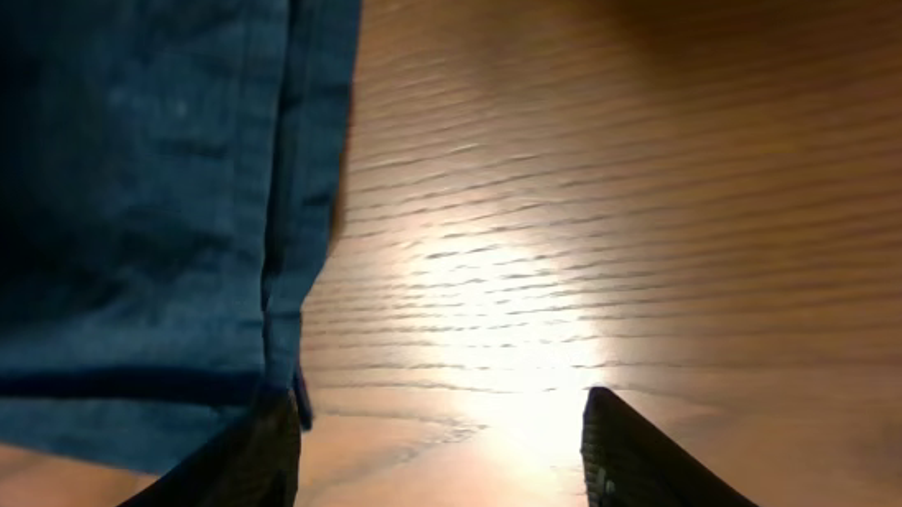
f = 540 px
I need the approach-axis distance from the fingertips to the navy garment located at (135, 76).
Close to 4.3 inches.
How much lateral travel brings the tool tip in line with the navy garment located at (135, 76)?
4.0 inches left, more or less.
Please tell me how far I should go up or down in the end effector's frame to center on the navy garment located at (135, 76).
Move the gripper 1.8 inches up.
